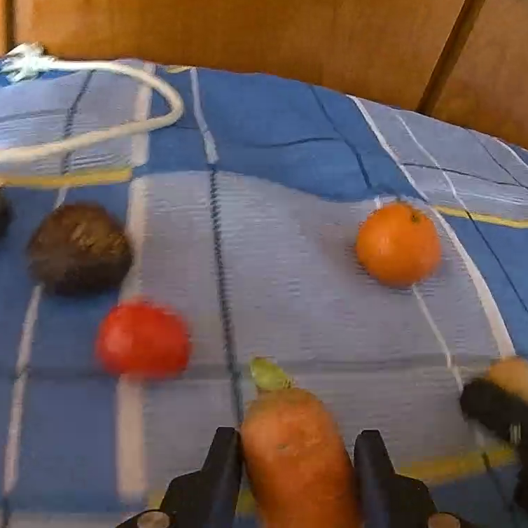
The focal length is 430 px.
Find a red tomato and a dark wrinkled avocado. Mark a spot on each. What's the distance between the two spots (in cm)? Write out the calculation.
Red tomato: at (142, 337), depth ≈ 12.9 cm
Dark wrinkled avocado: at (80, 252), depth ≈ 14.2 cm
Difference in the image plane ≈ 4.3 cm
Depth difference = 14.2 - 12.9 = 1.3 cm
Straight-line distance = √(difference in the image plane² + depth difference²) = √(4.3² + 1.3²) = 4.5 cm
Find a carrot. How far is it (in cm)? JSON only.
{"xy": [297, 463], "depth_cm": 10.5}
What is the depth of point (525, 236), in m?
0.27
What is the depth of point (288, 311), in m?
0.17
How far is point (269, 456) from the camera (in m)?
0.11
